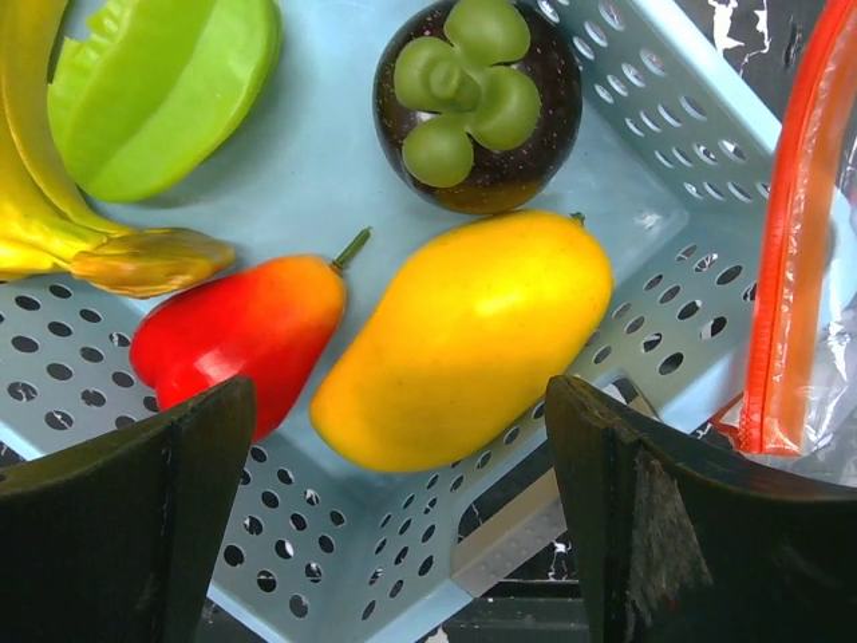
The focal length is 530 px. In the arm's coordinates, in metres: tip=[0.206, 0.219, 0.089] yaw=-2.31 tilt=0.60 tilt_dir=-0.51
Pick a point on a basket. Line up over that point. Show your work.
Basket: at (340, 552)
Where the gripper would land: (413, 359)
Gap right in the picture ≈ -0.034 m
Gap up in the picture ≈ -0.096 m
Picture right, in the arm's axes = (cos(yaw), sin(yaw)) = (cos(-2.31), sin(-2.31)) = (-0.674, -0.739)
Picture up, in the arm's axes = (-sin(yaw), cos(yaw)) = (0.739, -0.674)
Move = gap right × picture right + gap up × picture up = -0.034 × (-0.674, -0.739) + (-0.096) × (0.739, -0.674) = (-0.048, 0.090) m
Goal = tip + move = (0.206, 0.219) + (-0.048, 0.090) = (0.158, 0.309) m
Distance to move = √((-0.048)² + 0.090²) = 0.102 m
Already lined up (within 0.02 m)? 0.102 ≥ 0.02, so no
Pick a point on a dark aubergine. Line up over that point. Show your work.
Dark aubergine: at (477, 97)
Where the gripper would land: (413, 359)
Gap right in the picture ≈ 0.019 m
Gap up in the picture ≈ 0.077 m
Picture right, in the arm's axes = (cos(yaw), sin(yaw)) = (cos(-2.31), sin(-2.31)) = (-0.674, -0.739)
Picture up, in the arm's axes = (-sin(yaw), cos(yaw)) = (0.739, -0.674)
Move = gap right × picture right + gap up × picture up = 0.019 × (-0.674, -0.739) + 0.077 × (0.739, -0.674) = (0.044, -0.066) m
Goal = tip + move = (0.206, 0.219) + (0.044, -0.066) = (0.250, 0.153) m
Distance to move = √(0.044² + (-0.066)²) = 0.079 m
Already lined up (within 0.02 m)? 0.079 ≥ 0.02, so no
